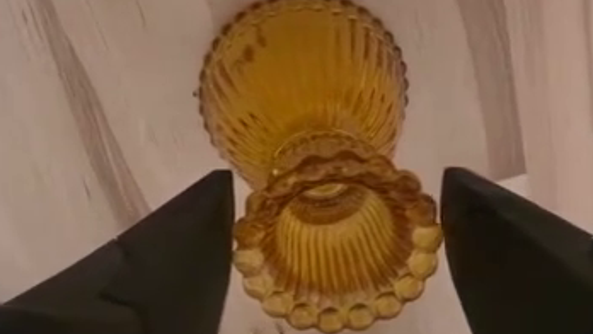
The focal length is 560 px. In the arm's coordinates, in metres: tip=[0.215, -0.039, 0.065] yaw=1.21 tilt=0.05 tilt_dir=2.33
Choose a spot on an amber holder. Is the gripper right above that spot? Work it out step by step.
Amber holder: at (321, 171)
Spot straight below the gripper: (343, 190)
Error right in the picture ≈ -0.005 m
Error up in the picture ≈ 0.009 m
Picture right, in the arm's axes = (cos(yaw), sin(yaw)) = (cos(1.21), sin(1.21)) = (0.353, 0.936)
Picture up, in the arm's axes = (-sin(yaw), cos(yaw)) = (-0.936, 0.353)
Move = error right × picture right + error up × picture up = -0.005 × (0.353, 0.936) + 0.009 × (-0.936, 0.353) = (-0.010, -0.002) m
Target = tip + move = (0.215, -0.039) + (-0.010, -0.002) = (0.205, -0.041) m
Length of the move = √((-0.010)² + (-0.002)²) = 0.010 m
Lined up (within 0.02 m)? 0.010 < 0.02, so yes
